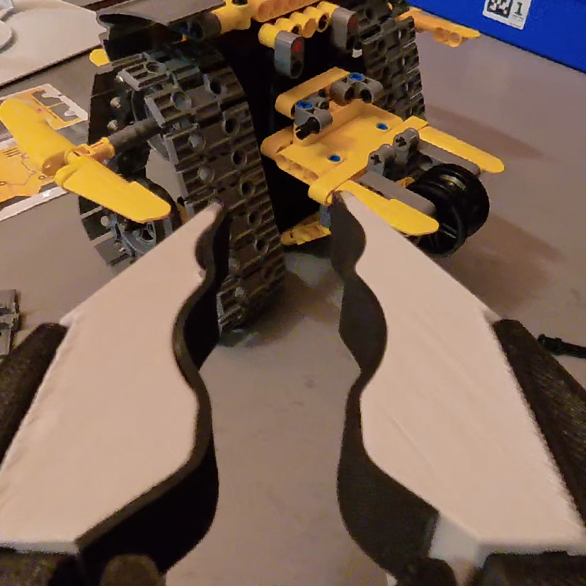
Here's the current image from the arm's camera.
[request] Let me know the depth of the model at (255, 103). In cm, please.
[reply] 21.9
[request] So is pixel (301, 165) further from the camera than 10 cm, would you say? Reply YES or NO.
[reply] YES
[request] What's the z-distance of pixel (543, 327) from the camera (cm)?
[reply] 26.0
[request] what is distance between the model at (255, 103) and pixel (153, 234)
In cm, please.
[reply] 6.5
